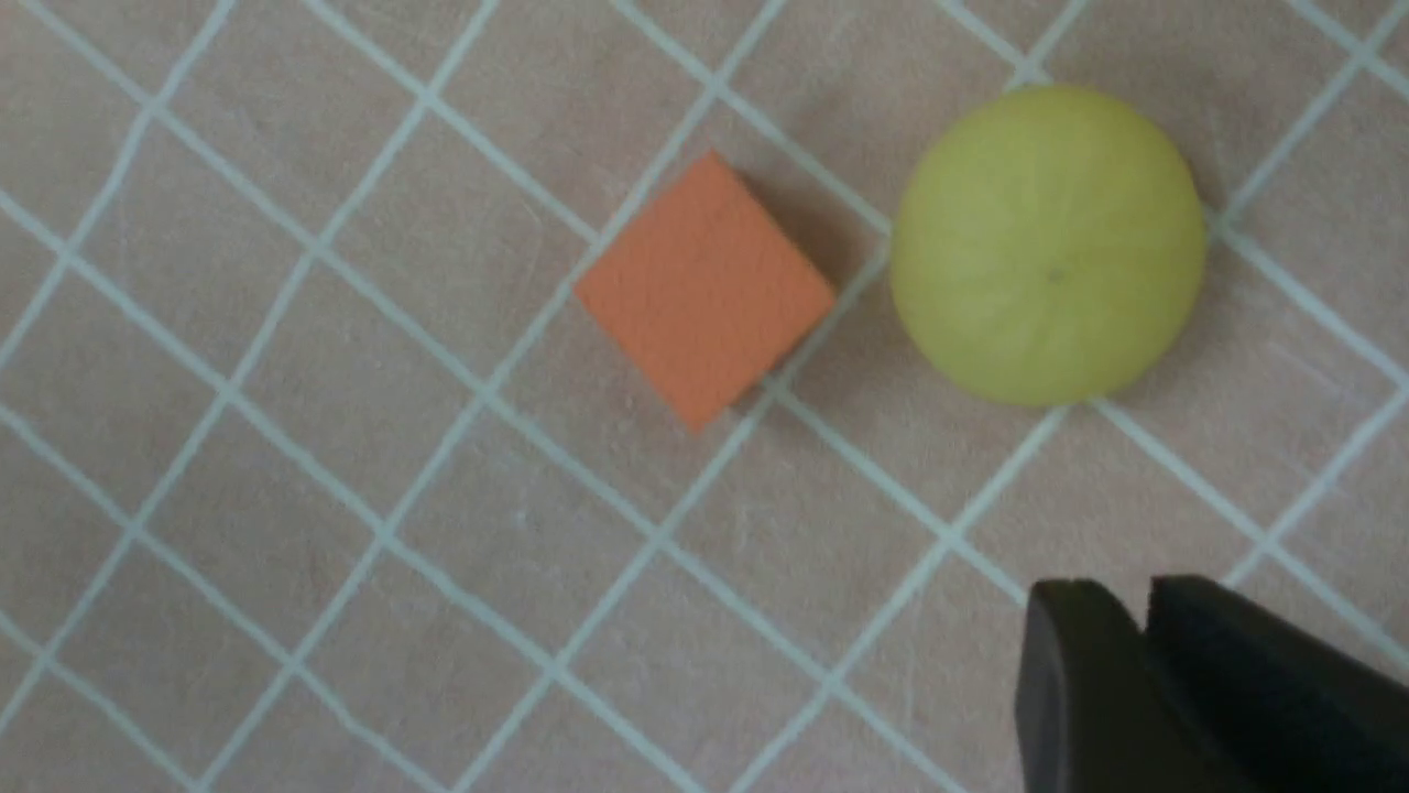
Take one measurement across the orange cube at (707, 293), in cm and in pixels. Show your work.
True size: about 3.9 cm
Opposite edges: (639, 215), (773, 368)
Size in the image = sqrt((773 - 639)^2 + (368 - 215)^2) = 203 px
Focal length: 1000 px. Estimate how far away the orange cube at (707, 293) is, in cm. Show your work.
Distance from the camera = focal length * true size / size in the image = 1000 * 3.9 / 203 = 19.2 cm
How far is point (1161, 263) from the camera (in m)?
0.178
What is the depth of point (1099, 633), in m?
0.098
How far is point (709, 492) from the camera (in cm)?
23.2
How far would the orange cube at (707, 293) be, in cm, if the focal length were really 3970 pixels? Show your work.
Distance from the camera = focal length * true size / size in the image = 3970 * 3.9 / 203 = 76.3 cm
